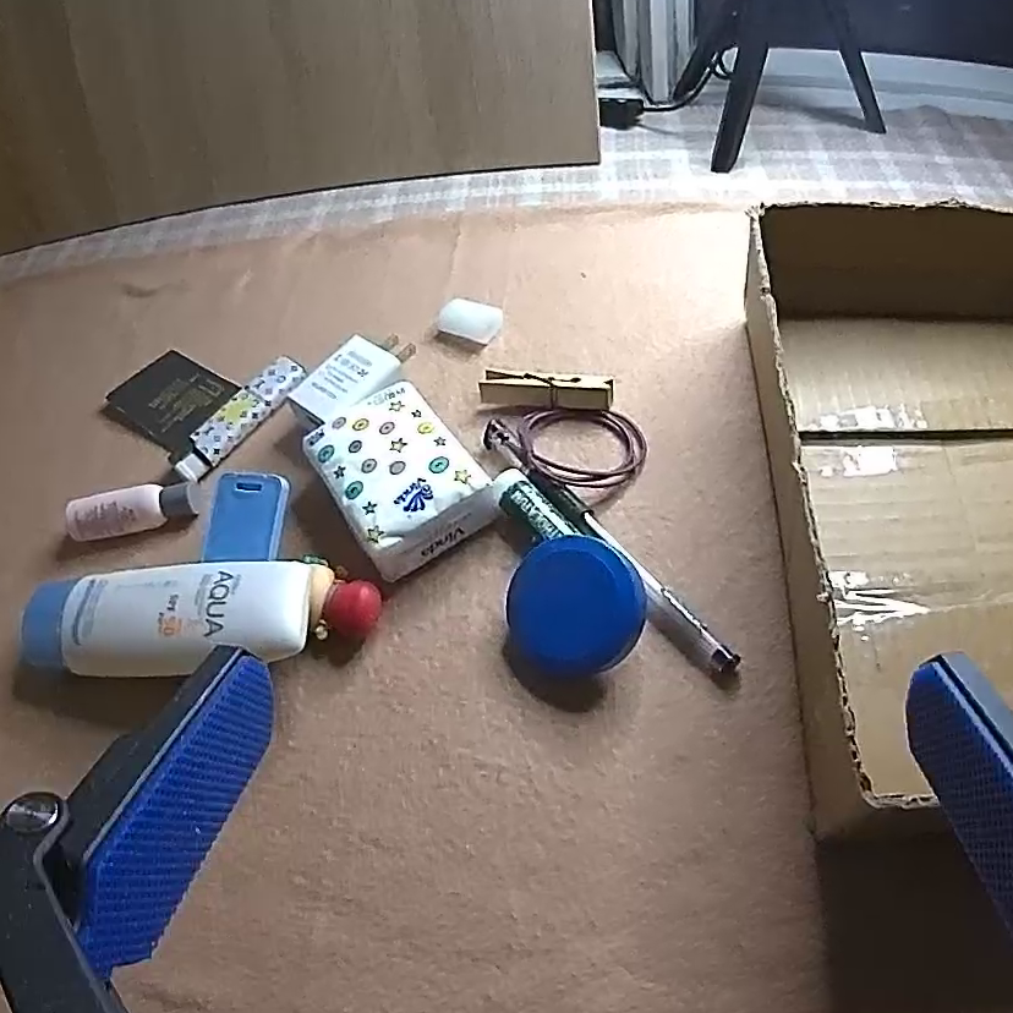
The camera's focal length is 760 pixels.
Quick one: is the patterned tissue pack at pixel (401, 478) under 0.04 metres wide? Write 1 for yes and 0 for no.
0

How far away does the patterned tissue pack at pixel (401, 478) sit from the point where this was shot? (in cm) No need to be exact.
28 centimetres

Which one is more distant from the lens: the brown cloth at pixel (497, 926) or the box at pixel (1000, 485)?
the box

